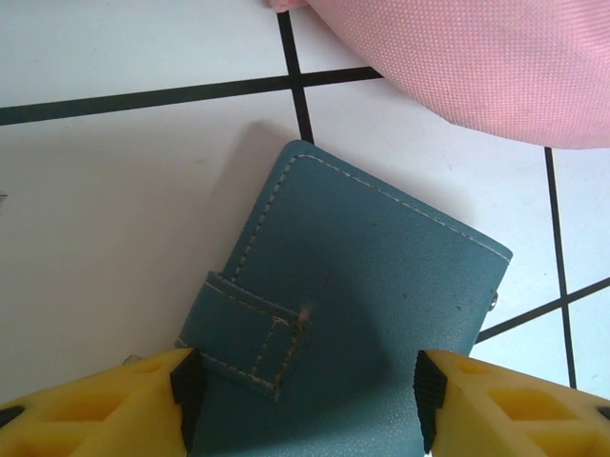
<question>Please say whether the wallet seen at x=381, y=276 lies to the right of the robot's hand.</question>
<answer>Yep.</answer>
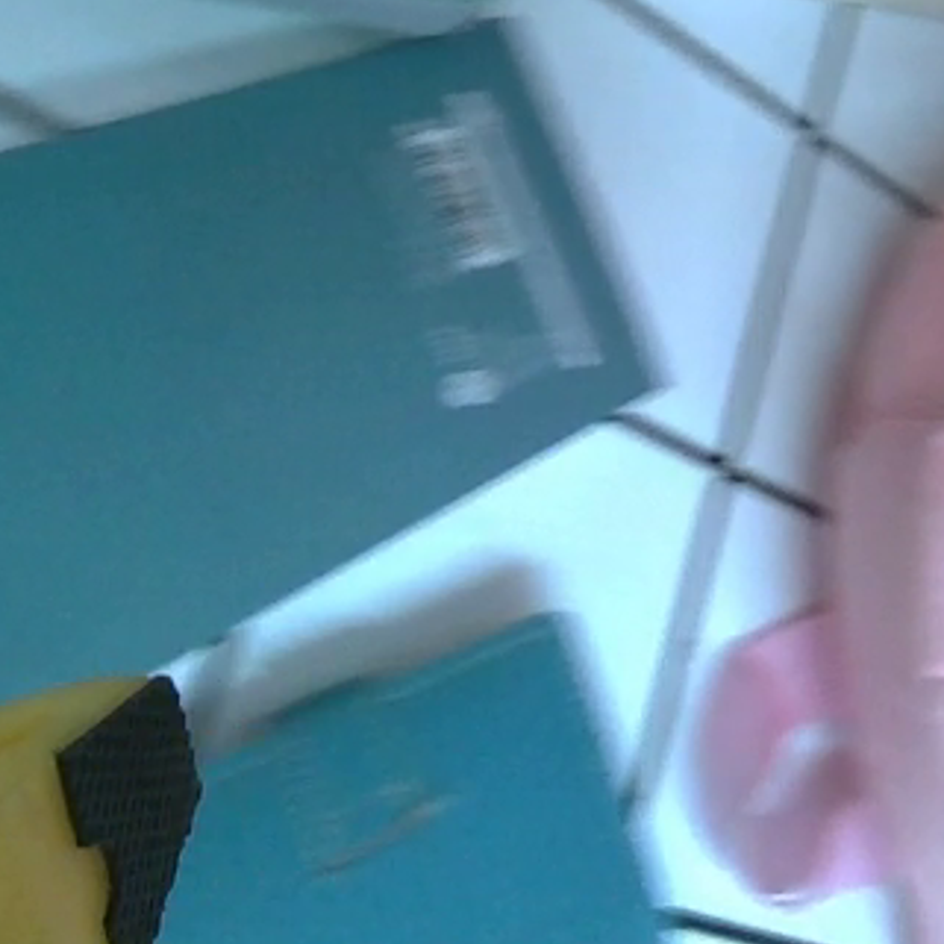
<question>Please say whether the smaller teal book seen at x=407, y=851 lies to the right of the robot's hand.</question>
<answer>Nope.</answer>
